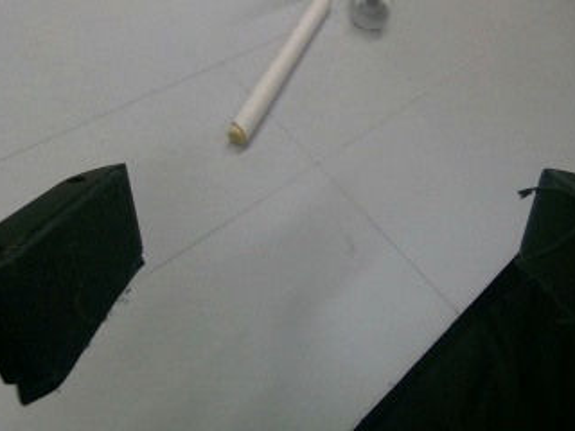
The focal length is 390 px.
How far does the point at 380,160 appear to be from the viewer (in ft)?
0.73

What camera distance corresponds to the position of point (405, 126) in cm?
23.8

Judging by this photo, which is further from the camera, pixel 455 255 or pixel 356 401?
pixel 455 255

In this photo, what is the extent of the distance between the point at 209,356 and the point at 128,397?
1.32 inches

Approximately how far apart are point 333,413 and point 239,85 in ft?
0.61

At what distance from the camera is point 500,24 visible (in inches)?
11.82

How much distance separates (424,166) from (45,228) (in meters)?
0.20

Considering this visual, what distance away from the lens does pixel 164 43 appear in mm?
245

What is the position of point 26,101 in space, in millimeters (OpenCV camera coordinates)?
(-140, -61, 213)

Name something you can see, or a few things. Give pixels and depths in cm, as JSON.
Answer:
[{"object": "white stick", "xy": [281, 69], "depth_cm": 23.7}]

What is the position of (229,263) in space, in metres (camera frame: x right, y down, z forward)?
(-0.027, 0.022, 0.184)

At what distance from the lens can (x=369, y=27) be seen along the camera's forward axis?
273mm

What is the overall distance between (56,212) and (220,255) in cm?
12.0

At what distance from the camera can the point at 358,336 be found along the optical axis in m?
0.18

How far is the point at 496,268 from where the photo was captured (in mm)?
201

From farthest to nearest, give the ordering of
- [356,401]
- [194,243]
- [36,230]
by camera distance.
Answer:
[194,243], [356,401], [36,230]

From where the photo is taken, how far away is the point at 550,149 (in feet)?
0.80

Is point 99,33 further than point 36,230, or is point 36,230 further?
point 99,33
